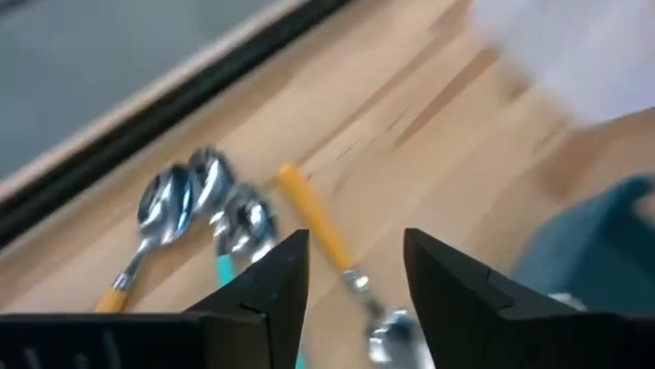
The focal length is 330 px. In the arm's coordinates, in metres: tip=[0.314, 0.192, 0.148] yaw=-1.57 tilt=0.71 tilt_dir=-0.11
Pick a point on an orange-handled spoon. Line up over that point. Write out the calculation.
Orange-handled spoon: pixel (326, 233)
Where the gripper would land: (324, 281)
Offset right in the image ≈ 0.001 m
Offset up in the image ≈ 0.036 m
Image right, in the arm's axes = (cos(yaw), sin(yaw)) = (cos(-1.57), sin(-1.57)) = (0.001, -1.000)
Image up, in the arm's axes = (-sin(yaw), cos(yaw)) = (1.000, 0.001)
Move = offset right × image right + offset up × image up = 0.001 × (0.001, -1.000) + 0.036 × (1.000, 0.001) = (0.036, -0.001) m
Goal = tip + move = (0.314, 0.192) + (0.036, -0.001) = (0.350, 0.191) m
Distance to move = √(0.036² + (-0.001)²) = 0.036 m
Already lined up (within 0.02 m)? 0.036 ≥ 0.02, so no
